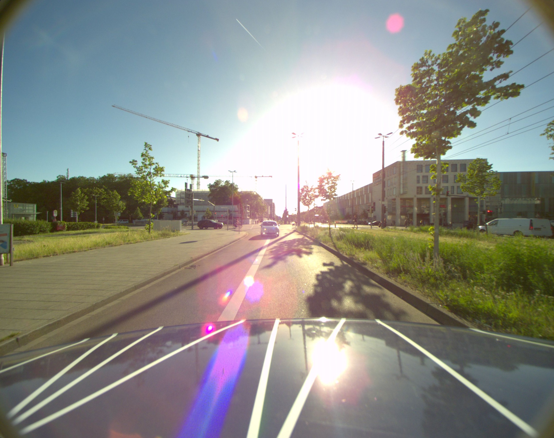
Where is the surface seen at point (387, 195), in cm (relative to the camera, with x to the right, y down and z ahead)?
(3921, -927, 6982)

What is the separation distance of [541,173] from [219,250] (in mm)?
103138

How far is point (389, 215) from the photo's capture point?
68945 millimetres

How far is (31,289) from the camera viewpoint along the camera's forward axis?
454 centimetres

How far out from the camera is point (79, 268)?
6.26m

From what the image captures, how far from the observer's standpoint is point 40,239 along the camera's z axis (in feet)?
53.3

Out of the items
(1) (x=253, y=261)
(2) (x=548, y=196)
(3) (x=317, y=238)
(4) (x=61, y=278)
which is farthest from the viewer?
(2) (x=548, y=196)

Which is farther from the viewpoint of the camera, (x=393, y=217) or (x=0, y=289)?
(x=393, y=217)

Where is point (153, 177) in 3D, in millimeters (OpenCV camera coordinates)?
(-10165, -3552, 15888)

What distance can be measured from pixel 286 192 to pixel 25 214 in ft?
185

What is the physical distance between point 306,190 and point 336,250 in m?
15.8

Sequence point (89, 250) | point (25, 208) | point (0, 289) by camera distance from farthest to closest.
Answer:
point (25, 208) → point (89, 250) → point (0, 289)

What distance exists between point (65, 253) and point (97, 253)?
0.98m

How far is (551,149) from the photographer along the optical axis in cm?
2136

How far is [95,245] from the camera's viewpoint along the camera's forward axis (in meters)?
9.95

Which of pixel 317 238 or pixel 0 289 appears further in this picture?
pixel 317 238

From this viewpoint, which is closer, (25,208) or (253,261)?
(253,261)

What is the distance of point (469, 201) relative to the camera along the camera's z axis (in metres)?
61.2

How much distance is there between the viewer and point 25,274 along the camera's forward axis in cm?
555

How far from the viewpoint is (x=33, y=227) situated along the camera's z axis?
19.5 metres

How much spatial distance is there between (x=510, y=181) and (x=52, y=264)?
10157 cm

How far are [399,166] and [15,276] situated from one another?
76.6 metres

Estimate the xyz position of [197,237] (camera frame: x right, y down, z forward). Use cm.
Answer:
(-695, 138, 1675)
